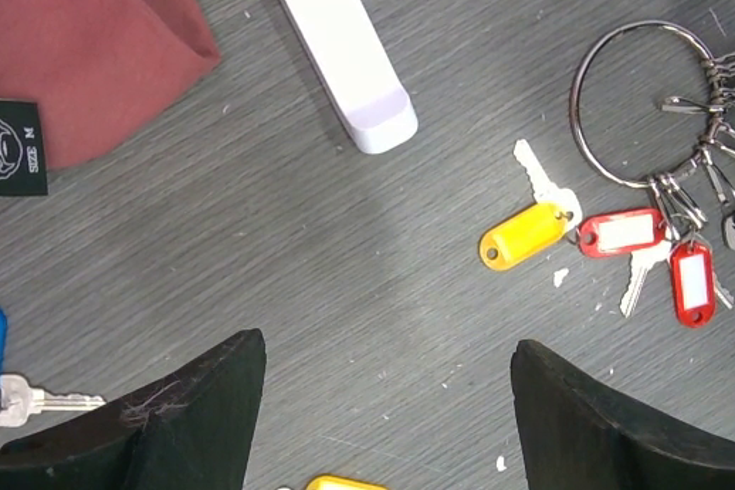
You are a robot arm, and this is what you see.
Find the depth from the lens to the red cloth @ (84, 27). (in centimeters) 21.4 centimeters
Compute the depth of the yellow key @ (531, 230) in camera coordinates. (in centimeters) 27.9 centimeters
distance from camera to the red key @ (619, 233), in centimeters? 28.9 centimeters
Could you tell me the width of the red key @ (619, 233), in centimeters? 2.2 centimeters
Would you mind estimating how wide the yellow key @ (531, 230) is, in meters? 0.022 meters
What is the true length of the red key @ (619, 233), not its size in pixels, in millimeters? 47 millimeters
